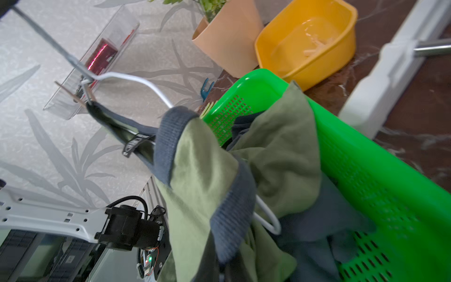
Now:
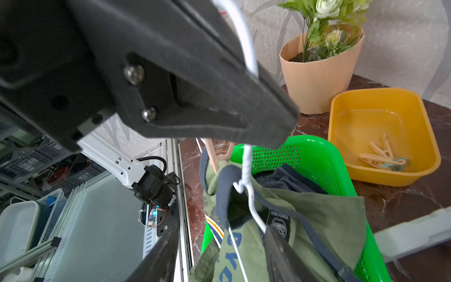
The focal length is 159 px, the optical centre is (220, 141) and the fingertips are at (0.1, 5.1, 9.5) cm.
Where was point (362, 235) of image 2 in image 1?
[309, 113]
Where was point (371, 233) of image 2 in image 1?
[318, 105]
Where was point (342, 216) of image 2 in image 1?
[287, 114]
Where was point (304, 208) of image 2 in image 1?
[259, 138]
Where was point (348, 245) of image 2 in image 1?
[303, 132]
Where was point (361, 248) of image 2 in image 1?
[313, 124]
